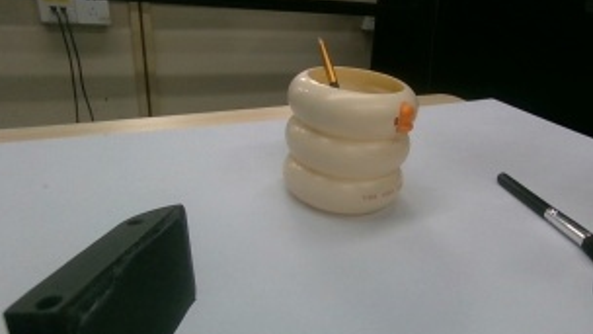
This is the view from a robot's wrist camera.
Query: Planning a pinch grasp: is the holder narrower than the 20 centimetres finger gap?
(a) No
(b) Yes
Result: (b)
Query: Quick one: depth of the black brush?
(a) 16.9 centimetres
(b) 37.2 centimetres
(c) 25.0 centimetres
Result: (b)
